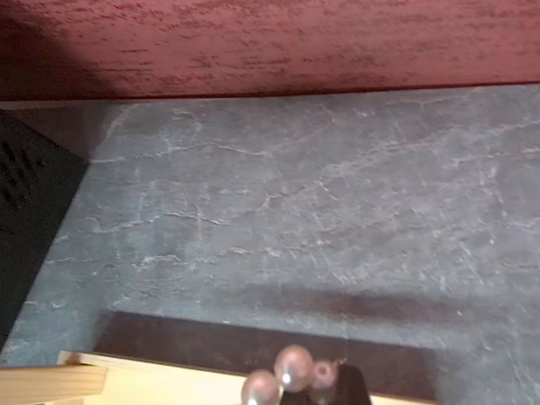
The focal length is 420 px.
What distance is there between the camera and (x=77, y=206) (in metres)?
0.472

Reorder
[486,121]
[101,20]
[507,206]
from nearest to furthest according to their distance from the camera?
[507,206]
[486,121]
[101,20]

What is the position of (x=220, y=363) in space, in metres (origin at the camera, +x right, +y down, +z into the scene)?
(-0.038, 0.125, 0.380)

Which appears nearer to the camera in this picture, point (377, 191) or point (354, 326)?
point (354, 326)

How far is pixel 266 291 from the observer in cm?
38.6

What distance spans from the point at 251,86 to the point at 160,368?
10.48 inches

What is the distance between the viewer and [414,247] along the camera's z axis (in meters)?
0.357

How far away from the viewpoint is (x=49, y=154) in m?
0.435

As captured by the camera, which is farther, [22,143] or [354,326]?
[22,143]

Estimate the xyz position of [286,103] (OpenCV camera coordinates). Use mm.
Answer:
(19, -99, 436)

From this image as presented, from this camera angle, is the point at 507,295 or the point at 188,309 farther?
the point at 188,309

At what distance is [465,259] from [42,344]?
1.282 ft

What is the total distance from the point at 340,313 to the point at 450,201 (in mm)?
132

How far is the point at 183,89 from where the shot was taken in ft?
1.602

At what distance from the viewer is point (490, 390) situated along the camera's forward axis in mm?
312

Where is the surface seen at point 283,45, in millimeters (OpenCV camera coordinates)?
(14, -137, 381)

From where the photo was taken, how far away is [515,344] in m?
0.314

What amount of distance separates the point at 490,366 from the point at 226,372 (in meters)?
0.212

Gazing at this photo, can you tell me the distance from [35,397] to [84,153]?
24.2 centimetres

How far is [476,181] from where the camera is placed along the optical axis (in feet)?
1.166

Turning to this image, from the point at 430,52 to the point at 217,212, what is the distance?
0.805 ft

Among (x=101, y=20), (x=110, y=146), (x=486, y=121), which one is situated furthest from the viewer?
(x=110, y=146)

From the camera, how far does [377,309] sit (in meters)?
0.353
